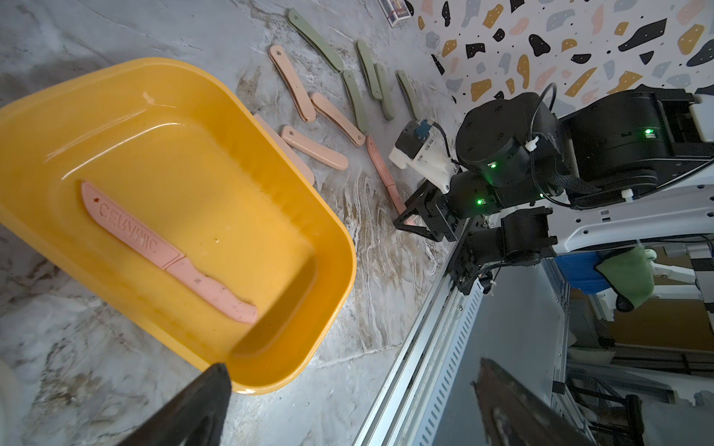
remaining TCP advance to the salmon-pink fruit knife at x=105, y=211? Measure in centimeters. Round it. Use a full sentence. The salmon-pink fruit knife at x=105, y=211 lies ahead of the gripper tips, along the gripper axis, by 12 centimeters.
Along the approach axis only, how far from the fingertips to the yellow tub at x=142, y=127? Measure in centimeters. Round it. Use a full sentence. The forward distance from the fingertips along the gripper's axis to the yellow tub at x=142, y=127 is 17 centimeters.
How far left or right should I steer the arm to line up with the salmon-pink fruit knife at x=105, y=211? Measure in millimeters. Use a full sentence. The side-to-side move that centers the gripper on the salmon-pink fruit knife at x=105, y=211 is 194 millimeters left.
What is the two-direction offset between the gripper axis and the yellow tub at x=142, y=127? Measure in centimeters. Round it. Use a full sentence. It's 18 centimeters left and 7 centimeters up in the gripper's frame.
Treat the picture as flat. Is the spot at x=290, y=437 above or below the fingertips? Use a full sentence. In the picture, the spot at x=290, y=437 is below the fingertips.
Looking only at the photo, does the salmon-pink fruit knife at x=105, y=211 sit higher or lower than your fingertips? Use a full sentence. The salmon-pink fruit knife at x=105, y=211 is higher in the photo.
